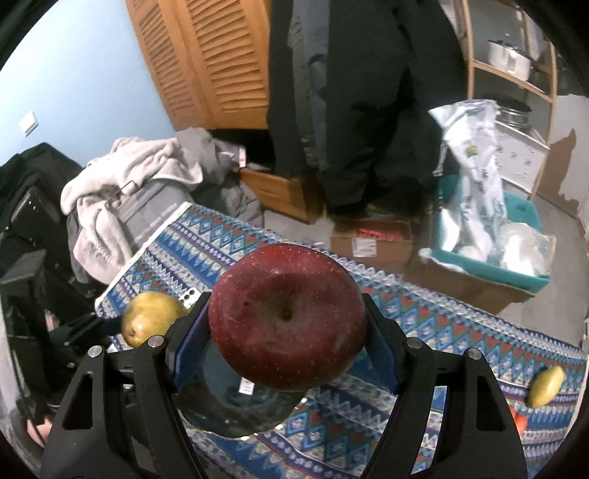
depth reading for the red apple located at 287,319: 0.086 m
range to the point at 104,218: 0.428 m
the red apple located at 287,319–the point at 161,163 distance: 0.599 m
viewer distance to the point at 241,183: 0.979 m
